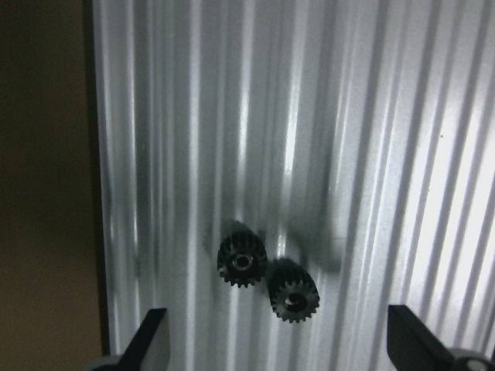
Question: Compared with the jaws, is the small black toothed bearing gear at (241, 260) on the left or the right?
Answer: Confirmed: left.

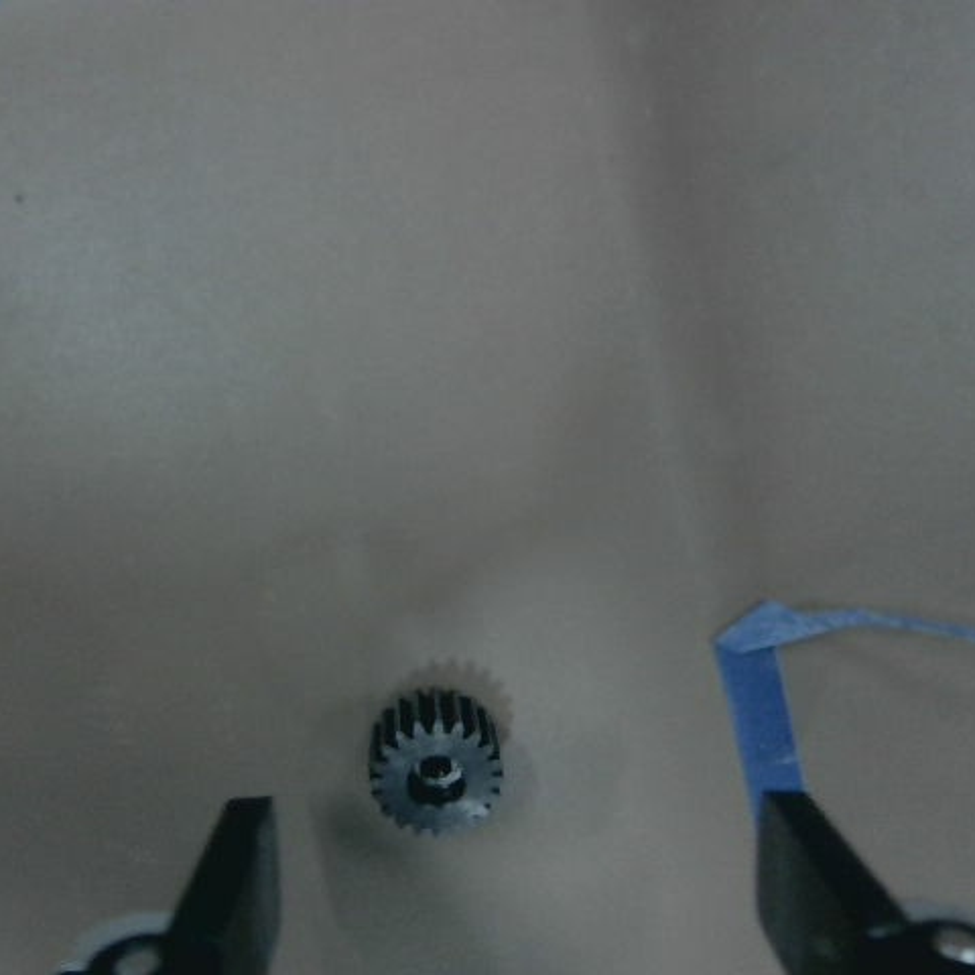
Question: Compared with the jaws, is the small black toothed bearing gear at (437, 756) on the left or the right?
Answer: Confirmed: left.

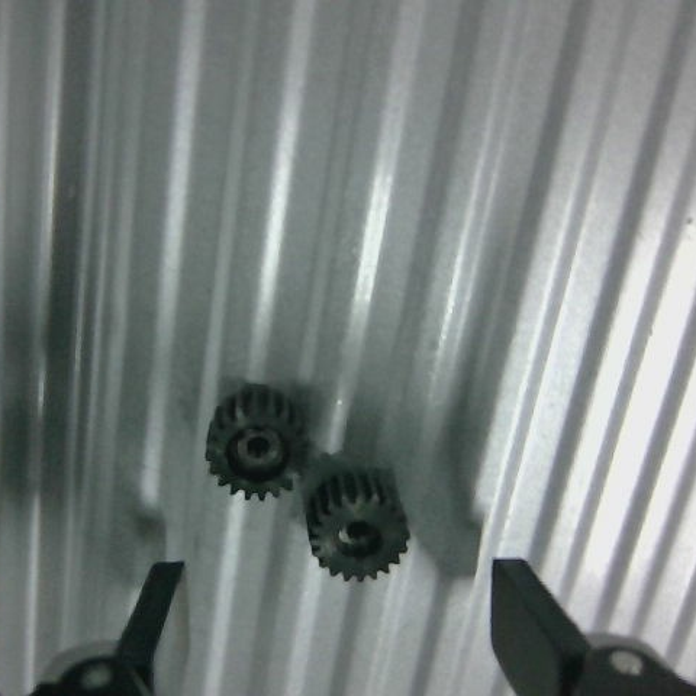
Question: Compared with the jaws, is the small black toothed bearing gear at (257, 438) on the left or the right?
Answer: Confirmed: left.

